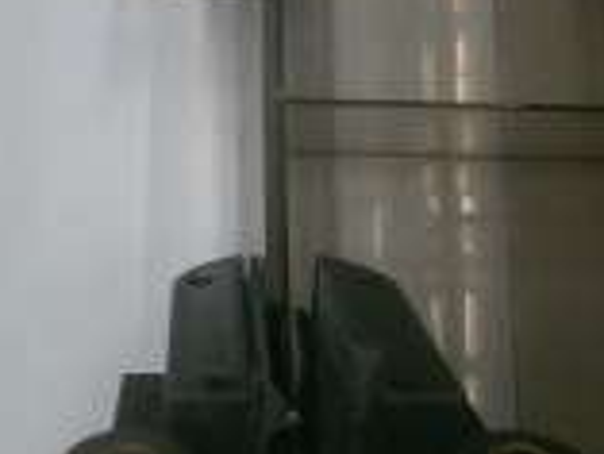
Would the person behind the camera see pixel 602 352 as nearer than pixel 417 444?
No

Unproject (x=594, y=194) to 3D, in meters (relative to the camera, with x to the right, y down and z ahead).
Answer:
(0.042, -0.004, 0.128)

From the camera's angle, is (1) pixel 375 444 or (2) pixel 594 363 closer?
(1) pixel 375 444

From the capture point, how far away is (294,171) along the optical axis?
121mm

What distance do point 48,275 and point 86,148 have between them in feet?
0.063

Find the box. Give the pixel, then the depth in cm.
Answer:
[571, 175], 12.8 cm

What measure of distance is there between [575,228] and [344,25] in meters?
0.045

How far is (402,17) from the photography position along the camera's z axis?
0.131m

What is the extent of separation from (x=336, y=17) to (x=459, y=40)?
0.019 m

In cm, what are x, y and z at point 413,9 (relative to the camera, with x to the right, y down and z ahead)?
(1.6, -3.3, 13.2)

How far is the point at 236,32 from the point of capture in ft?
0.412

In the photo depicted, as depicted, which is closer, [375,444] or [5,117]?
[375,444]

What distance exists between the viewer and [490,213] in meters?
0.125

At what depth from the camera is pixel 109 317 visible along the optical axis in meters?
0.112

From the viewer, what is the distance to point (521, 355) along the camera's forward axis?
120 mm

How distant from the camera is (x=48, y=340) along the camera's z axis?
0.109m

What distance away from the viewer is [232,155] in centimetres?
12.1
